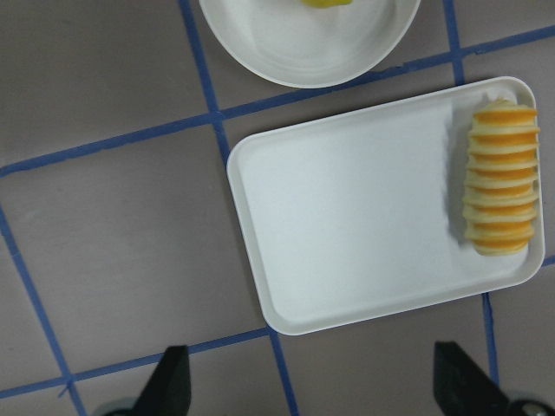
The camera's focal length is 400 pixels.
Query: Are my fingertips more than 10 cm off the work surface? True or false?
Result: True
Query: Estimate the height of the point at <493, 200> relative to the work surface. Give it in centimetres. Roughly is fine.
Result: Its height is 4 cm.
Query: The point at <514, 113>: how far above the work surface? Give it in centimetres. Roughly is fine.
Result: It's 4 cm up.
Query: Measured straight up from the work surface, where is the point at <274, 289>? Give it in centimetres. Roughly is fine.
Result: It's 0 cm up.
